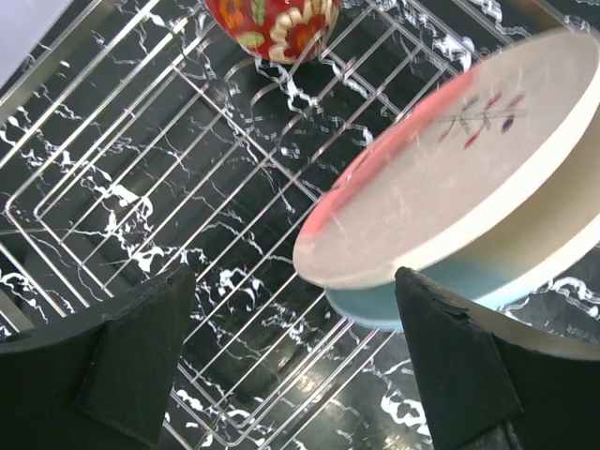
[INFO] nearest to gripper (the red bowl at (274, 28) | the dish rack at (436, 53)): the red bowl
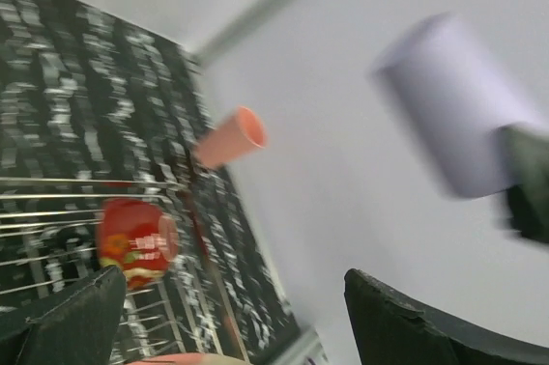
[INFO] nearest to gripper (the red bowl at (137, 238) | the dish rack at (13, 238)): the red bowl
